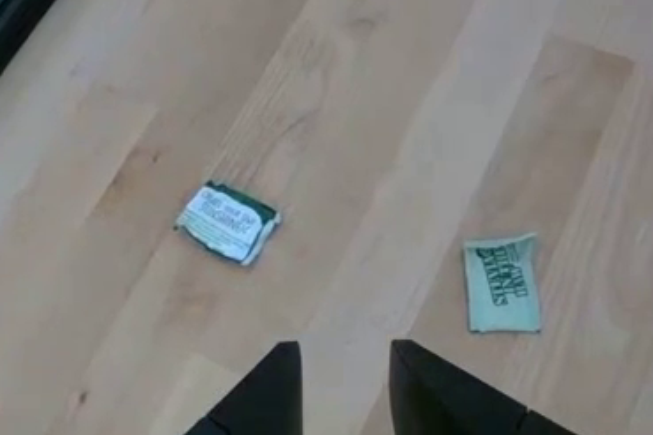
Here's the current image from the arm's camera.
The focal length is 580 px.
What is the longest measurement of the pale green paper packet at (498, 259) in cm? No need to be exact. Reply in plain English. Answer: Around 5 cm long.
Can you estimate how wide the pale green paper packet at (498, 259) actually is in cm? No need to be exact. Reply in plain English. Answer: 3 cm or so.
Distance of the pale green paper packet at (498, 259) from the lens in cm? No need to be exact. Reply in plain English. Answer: Its depth is about 29 cm.
